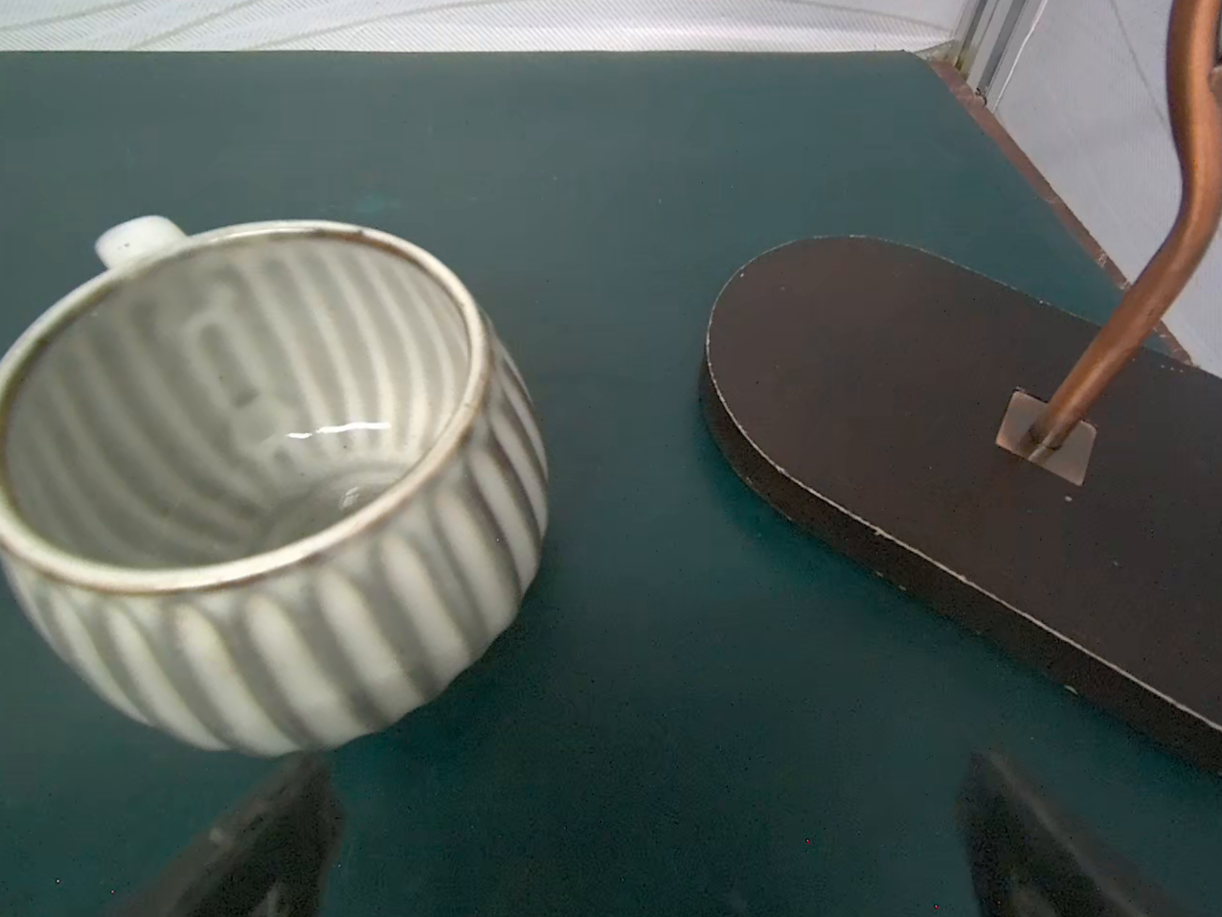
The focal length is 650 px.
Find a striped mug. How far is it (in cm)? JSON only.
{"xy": [257, 465], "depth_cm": 17.1}
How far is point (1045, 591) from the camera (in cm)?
16.8
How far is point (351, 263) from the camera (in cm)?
15.3
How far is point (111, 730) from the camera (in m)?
0.156
